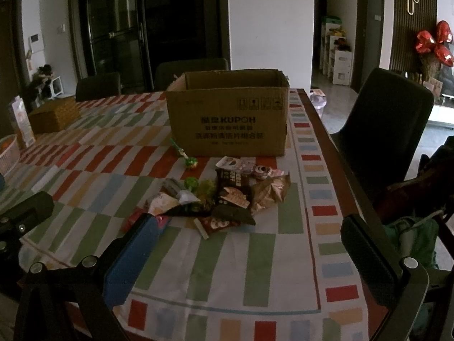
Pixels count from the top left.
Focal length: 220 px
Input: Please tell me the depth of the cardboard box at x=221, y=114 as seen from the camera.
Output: ~40.5 cm.
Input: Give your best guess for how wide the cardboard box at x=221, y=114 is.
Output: ~22.4 cm.
